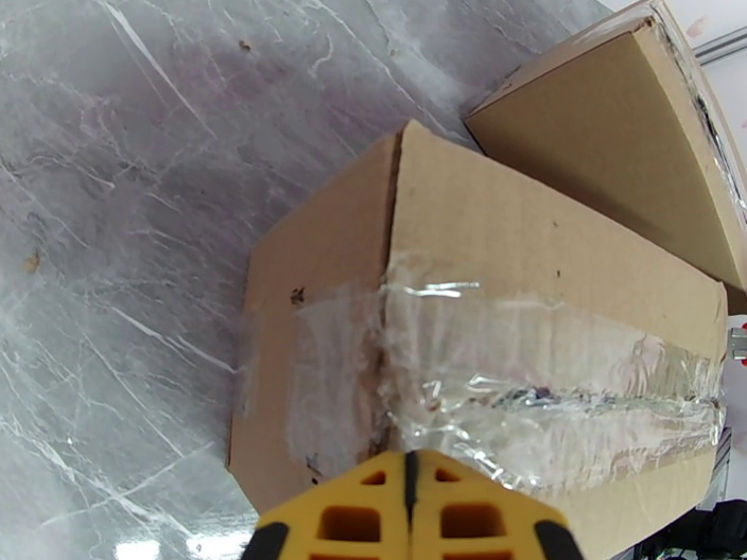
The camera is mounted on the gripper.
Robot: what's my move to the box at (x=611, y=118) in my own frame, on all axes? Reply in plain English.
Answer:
The fingertips need to go 4.9 in to the right, 1.6 in up and 8.1 in forward.
